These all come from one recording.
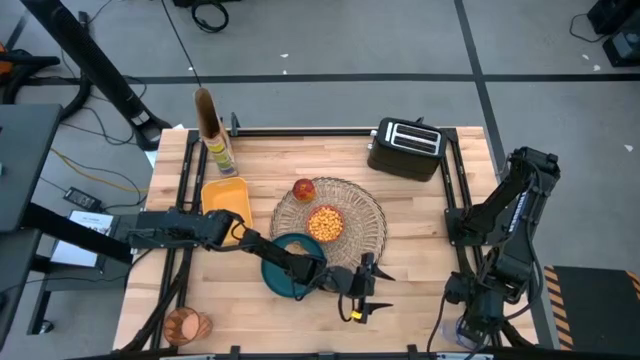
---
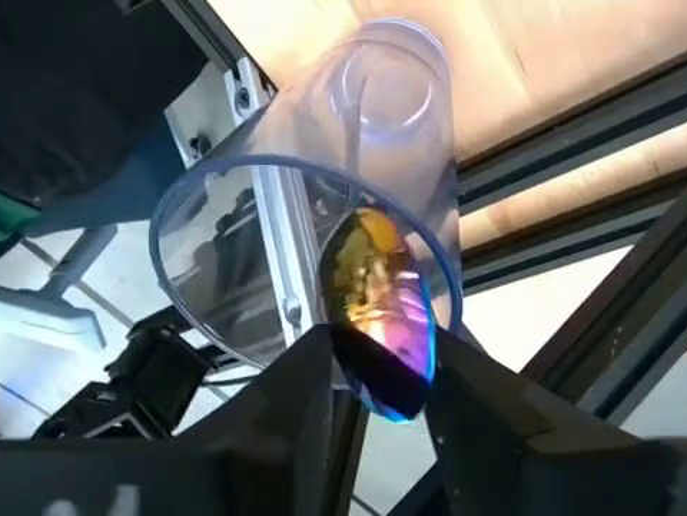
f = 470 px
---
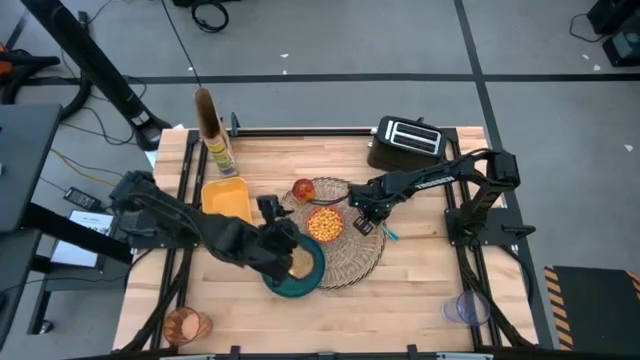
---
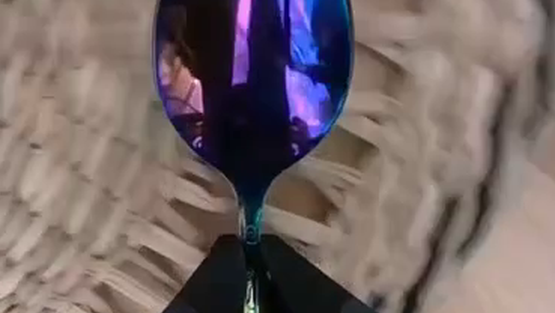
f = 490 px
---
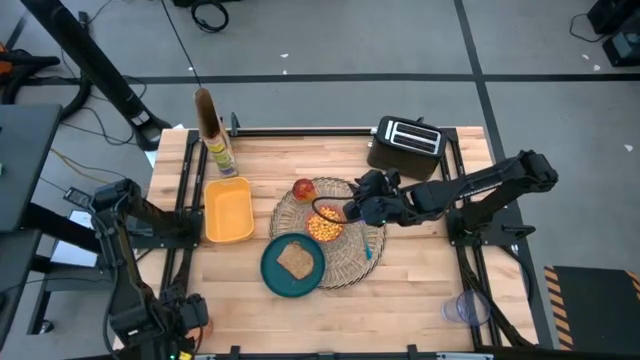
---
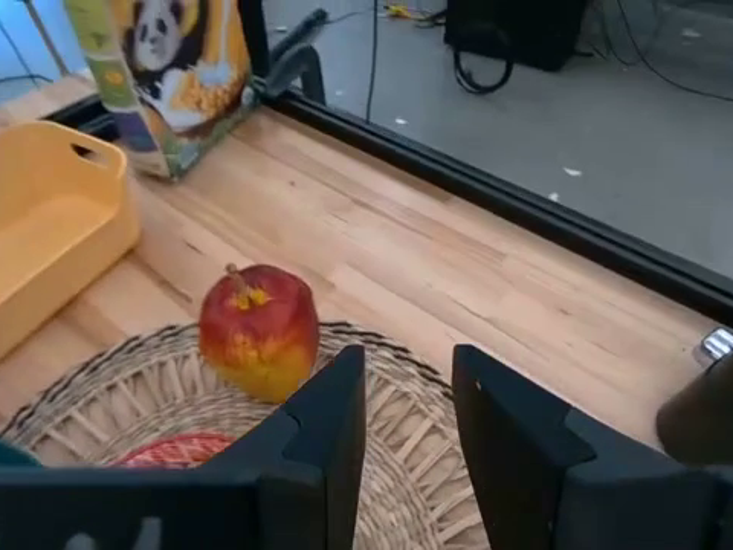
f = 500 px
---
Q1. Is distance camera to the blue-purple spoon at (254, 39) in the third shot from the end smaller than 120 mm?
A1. yes

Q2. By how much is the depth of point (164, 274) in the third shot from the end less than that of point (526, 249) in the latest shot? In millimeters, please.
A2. 327

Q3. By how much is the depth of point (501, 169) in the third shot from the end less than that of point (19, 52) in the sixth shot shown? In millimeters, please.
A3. 2413

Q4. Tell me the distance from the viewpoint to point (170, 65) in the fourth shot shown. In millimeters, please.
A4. 87

